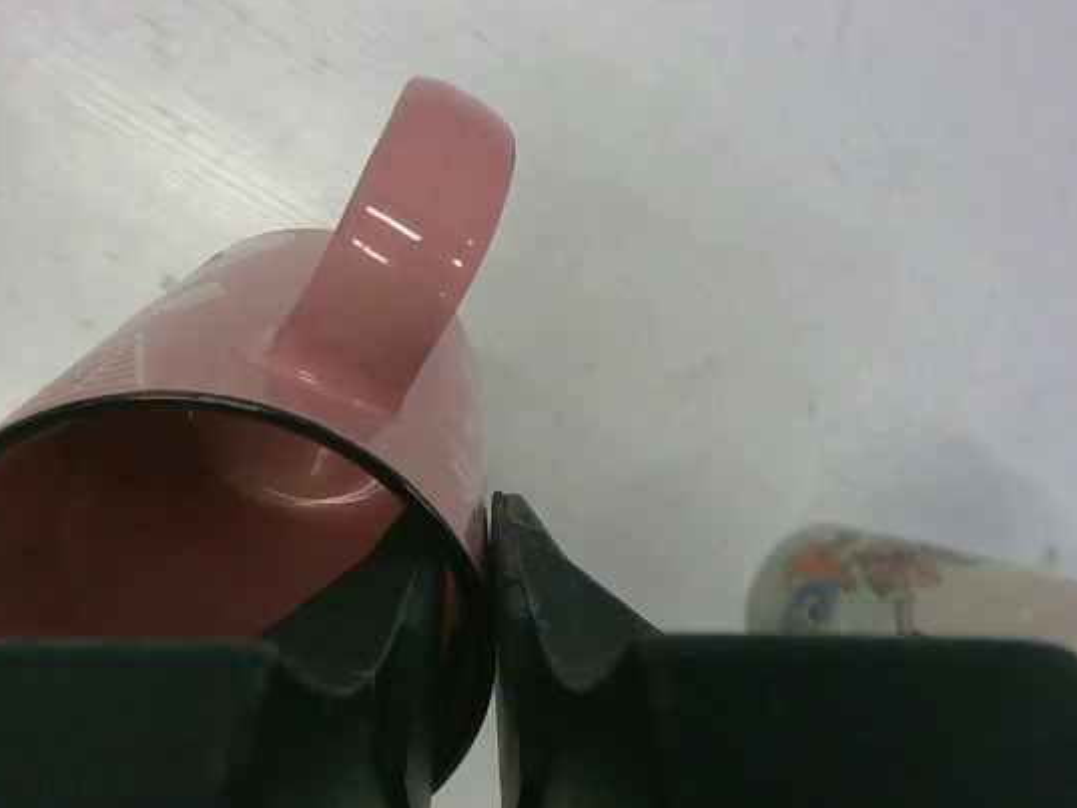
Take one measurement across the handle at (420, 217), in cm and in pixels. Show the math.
Actual size ≈ 4.5 cm
Edges: (333, 387), (480, 102)
Apparent size = √((480 − 333)² + (387 − 102)²) = 321 px
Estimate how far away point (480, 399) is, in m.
0.30
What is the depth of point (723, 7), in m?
0.30
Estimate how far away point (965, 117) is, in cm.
33.0
